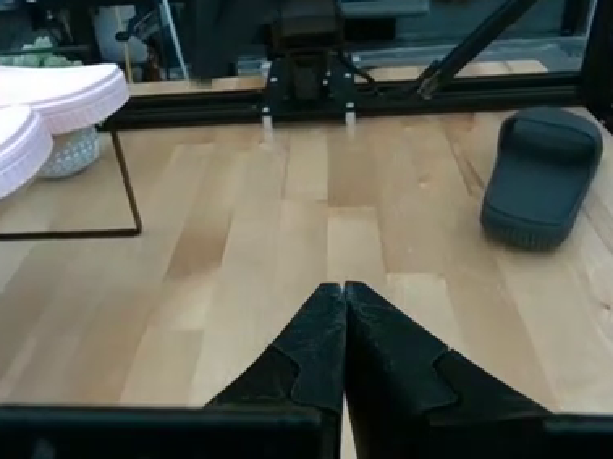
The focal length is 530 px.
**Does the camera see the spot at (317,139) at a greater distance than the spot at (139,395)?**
Yes

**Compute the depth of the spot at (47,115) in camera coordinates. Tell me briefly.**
I'd say 32.7 centimeters.

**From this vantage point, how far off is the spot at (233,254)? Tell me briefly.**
Around 46.5 centimeters.

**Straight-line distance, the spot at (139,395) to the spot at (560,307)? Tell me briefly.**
That's roughly 30.6 centimeters.

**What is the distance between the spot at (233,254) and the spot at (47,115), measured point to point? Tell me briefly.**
Looks like 19.5 centimeters.

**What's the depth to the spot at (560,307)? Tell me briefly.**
38.9 centimeters or so.

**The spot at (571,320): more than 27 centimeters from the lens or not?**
Yes

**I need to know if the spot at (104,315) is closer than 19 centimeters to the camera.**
No

